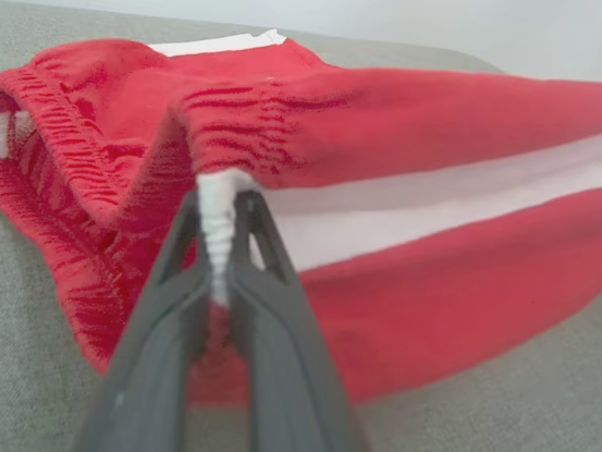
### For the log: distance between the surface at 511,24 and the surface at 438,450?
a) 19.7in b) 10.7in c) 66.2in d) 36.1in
d) 36.1in

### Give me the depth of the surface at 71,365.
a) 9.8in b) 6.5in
b) 6.5in

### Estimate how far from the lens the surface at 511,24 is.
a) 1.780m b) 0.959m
b) 0.959m

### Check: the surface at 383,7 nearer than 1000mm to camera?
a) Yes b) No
a) Yes

